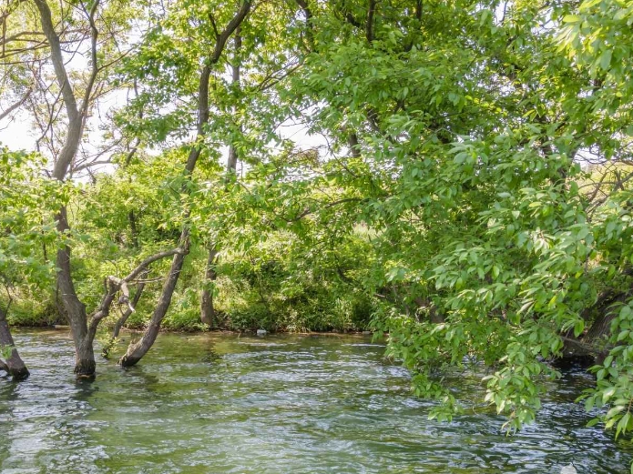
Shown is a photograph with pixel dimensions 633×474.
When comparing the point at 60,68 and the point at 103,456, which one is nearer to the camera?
the point at 103,456

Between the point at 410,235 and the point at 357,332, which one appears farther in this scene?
the point at 357,332

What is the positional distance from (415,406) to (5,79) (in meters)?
15.6

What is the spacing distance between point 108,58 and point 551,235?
603 inches

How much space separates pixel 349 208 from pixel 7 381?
9.17 m

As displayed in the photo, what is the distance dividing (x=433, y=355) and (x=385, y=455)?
1721 mm

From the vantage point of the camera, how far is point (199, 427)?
10096 millimetres

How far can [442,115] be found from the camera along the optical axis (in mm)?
9450

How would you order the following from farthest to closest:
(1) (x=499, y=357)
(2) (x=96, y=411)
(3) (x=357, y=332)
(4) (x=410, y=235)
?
(3) (x=357, y=332) → (2) (x=96, y=411) → (4) (x=410, y=235) → (1) (x=499, y=357)

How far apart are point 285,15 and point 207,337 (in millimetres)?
12209

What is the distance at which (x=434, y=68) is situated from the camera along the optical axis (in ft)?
27.4

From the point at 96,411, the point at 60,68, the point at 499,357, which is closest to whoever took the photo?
the point at 499,357

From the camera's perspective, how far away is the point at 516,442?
920 cm

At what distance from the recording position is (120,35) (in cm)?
1625

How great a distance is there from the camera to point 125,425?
1018cm

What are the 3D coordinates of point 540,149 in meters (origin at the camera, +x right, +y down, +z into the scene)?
(2.72, -1.06, 7.17)

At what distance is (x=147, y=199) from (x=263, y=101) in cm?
1104

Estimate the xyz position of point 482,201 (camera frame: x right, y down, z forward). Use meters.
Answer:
(2.33, -0.50, 8.26)

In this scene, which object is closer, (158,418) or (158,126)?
(158,418)

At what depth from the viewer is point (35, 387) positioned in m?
12.8

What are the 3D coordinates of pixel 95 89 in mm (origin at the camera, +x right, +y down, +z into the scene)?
(-7317, -4873, 19068)

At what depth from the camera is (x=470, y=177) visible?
6.72 metres

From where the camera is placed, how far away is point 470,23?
1051 centimetres
